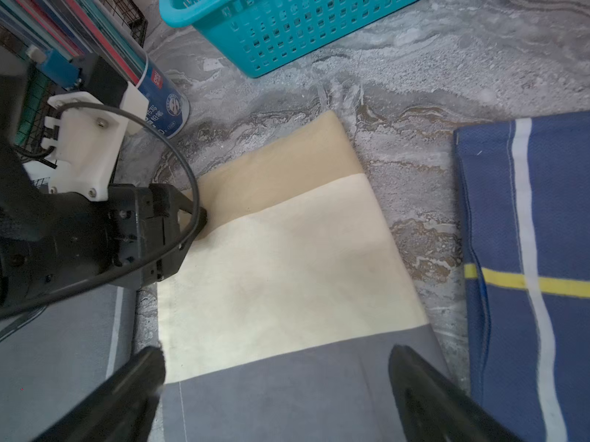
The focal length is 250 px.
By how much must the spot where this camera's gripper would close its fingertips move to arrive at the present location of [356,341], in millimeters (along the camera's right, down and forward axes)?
(51, 38, 101)

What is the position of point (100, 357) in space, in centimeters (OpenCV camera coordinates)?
(-21.4, 14.0, 26.3)

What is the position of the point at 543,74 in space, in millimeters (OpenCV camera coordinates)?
(196, -108, 206)

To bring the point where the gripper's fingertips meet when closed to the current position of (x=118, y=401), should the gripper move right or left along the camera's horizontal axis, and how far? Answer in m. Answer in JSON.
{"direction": "left", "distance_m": 0.043}

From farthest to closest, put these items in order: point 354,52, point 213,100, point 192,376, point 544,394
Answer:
point 213,100 → point 354,52 → point 192,376 → point 544,394

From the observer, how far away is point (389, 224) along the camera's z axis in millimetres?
211

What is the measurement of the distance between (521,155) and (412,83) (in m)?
0.11

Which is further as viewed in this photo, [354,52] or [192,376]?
[354,52]

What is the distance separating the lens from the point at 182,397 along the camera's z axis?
22.1 cm

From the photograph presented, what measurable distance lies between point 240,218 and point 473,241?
19.3 cm

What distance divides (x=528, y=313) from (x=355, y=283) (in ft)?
0.34

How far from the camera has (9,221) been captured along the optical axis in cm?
10.6

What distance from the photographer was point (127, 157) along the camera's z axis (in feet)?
1.12

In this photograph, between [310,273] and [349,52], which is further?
[349,52]

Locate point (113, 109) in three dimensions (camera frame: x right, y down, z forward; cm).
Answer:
(-12.5, -7.1, 16.4)

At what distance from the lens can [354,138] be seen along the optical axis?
0.24 metres

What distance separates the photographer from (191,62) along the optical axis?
35.6cm

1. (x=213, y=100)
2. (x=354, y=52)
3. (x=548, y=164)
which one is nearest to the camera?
(x=548, y=164)

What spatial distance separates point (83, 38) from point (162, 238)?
0.18 m

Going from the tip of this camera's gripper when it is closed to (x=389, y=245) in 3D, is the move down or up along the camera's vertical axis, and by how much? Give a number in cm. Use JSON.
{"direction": "up", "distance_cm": 3.1}

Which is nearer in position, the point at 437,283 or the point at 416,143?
the point at 437,283

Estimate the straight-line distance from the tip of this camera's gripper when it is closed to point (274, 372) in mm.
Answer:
128

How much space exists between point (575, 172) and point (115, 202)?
30.9cm

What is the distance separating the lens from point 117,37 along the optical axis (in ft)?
0.74

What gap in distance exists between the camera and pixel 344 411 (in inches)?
7.34

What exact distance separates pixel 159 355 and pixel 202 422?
6.78 inches

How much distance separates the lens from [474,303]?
170 millimetres
